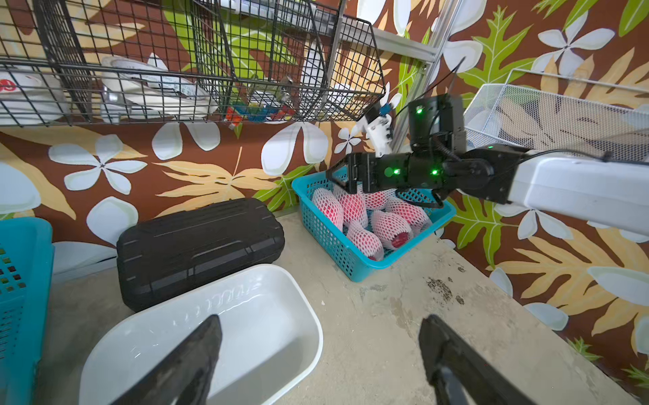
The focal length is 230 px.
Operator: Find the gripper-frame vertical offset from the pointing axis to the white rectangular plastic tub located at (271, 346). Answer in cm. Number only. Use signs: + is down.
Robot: 24.8
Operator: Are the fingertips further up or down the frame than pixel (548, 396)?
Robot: up
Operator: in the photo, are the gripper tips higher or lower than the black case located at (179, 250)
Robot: lower
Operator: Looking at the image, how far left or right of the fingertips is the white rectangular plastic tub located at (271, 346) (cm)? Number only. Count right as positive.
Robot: -7.7
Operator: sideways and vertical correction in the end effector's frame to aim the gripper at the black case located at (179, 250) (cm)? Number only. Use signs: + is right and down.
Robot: -22.2, 13.7
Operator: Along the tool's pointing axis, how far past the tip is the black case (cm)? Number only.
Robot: 21.8
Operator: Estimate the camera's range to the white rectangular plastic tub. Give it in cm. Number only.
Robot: 33.9
